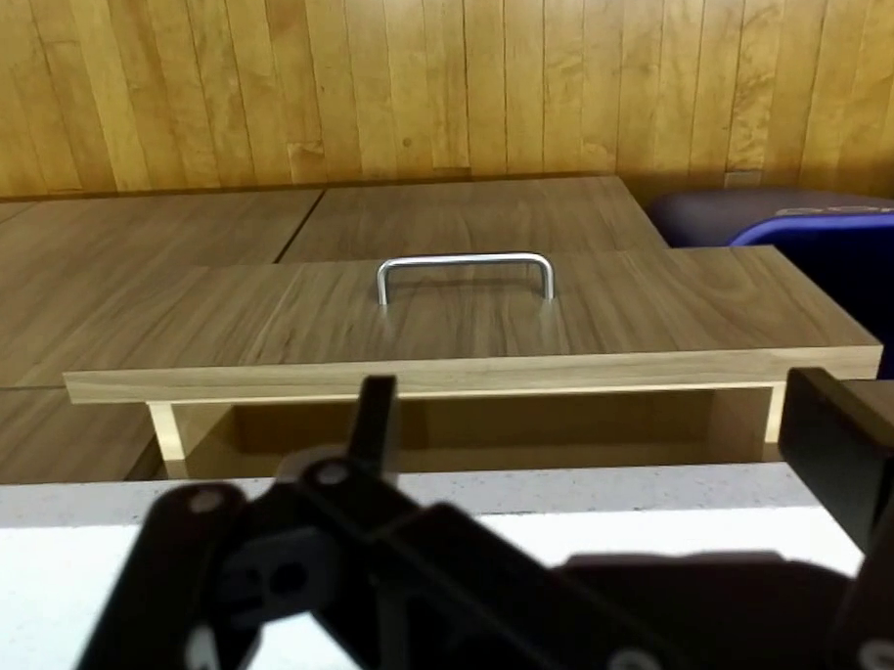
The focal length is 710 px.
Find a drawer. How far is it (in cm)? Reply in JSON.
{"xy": [539, 213], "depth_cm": 90.5}
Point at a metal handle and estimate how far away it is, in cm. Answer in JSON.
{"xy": [500, 257], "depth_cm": 43.4}
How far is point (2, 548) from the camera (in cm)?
37.5
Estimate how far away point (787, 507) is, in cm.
35.5
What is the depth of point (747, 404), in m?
0.437
